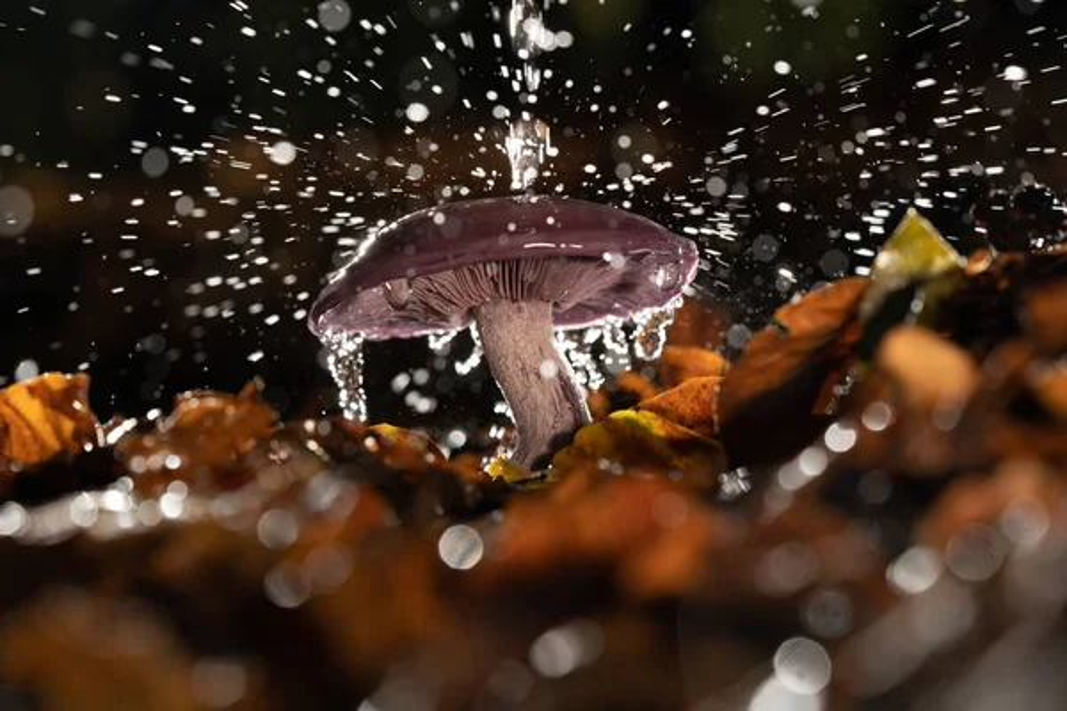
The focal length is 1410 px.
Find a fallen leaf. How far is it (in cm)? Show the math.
Position in the image: (790, 375)
Endpoints: (731, 464), (852, 279)
Apparent size = sqrt((852 - 731)^2 + (464 - 279)^2) = 221 px
Physical size ≈ 4.3 cm
Depth = focal length * physical size / apparent size = 1410 * 4.3 / 221 = 27.4 cm
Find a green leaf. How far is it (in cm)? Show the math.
Position in the image: (907, 281)
Endpoints: (861, 356), (938, 231)
Apparent size = sqrt((938 - 861)^2 + (356 - 231)^2) = 147 px
Physical size ≈ 2.8 cm
Depth = focal length * physical size / apparent size = 1410 * 2.8 / 147 = 26.9 cm
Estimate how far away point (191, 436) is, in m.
0.285
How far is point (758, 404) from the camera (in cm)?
27.8
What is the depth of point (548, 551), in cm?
22.5
